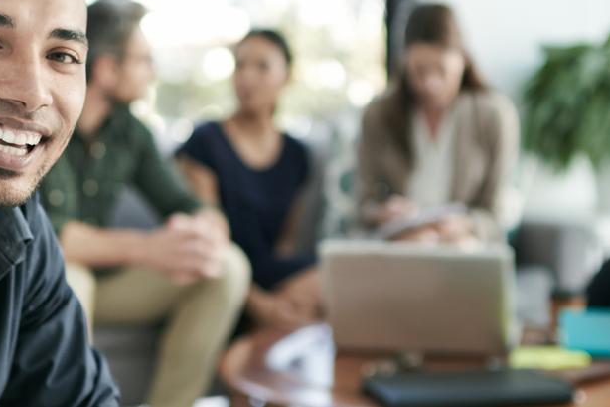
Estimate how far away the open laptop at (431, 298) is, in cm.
200.8
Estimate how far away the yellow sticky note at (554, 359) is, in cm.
199.3
